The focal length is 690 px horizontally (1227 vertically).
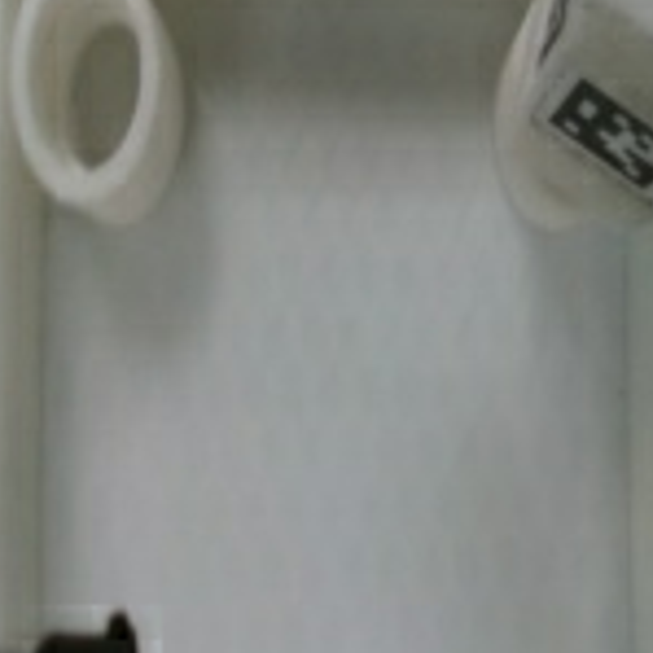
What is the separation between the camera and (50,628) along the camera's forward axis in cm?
18.3

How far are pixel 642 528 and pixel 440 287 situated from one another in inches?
2.47

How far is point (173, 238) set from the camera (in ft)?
0.608

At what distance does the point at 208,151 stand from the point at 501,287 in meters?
0.081

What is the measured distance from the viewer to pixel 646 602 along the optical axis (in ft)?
0.566

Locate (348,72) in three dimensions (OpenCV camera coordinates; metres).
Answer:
(0.006, -0.038, 0.185)

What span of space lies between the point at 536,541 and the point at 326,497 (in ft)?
0.184

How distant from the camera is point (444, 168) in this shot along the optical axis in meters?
0.183

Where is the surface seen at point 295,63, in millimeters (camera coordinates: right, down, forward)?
(-8, -39, 185)

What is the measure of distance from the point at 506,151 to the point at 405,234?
0.095 feet

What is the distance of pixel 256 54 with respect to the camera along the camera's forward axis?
0.609 ft

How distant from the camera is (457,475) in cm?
18.1

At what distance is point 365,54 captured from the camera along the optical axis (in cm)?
18.4

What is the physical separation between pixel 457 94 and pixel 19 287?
0.370ft

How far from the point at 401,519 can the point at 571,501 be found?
0.045 meters

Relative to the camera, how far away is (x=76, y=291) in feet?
0.606

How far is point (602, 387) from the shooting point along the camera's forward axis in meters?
0.180

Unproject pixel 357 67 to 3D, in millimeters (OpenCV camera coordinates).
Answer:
(8, -39, 184)
